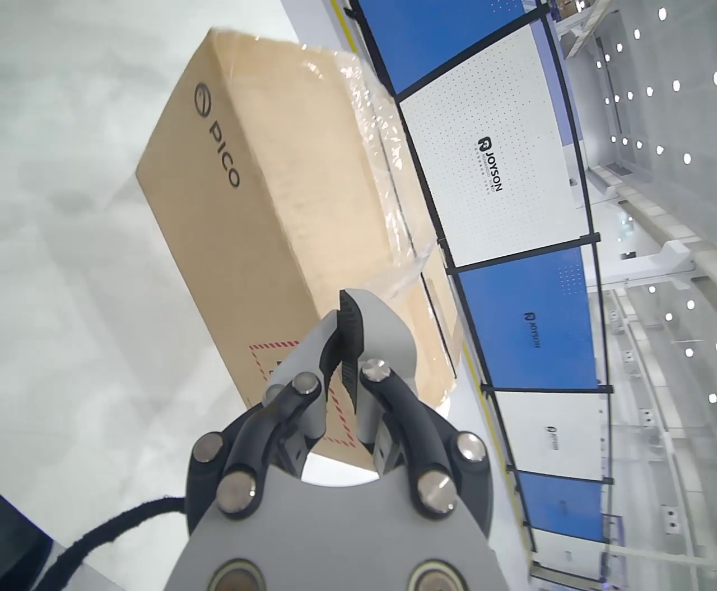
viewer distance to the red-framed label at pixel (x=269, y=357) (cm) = 23
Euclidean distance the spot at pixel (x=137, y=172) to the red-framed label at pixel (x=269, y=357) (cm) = 22
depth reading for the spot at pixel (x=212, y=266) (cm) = 22
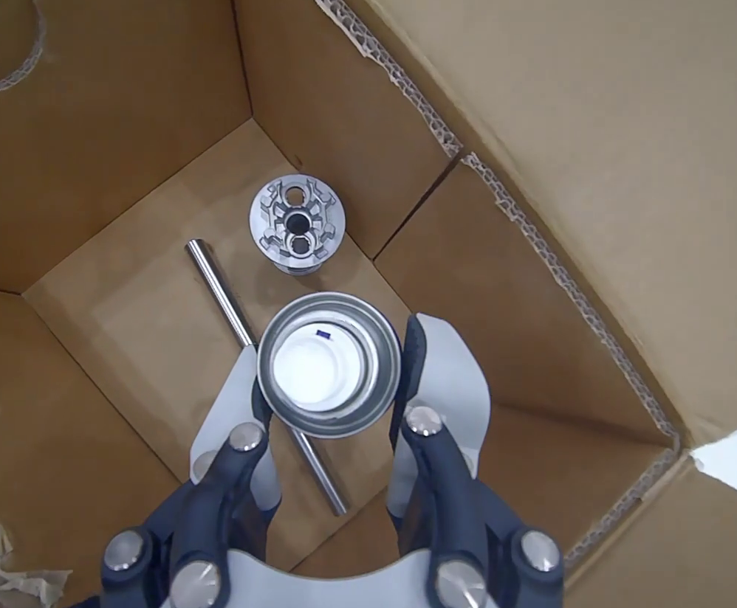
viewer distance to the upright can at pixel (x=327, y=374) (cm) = 9
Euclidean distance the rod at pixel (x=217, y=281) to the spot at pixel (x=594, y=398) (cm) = 24
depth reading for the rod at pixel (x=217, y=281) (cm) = 25
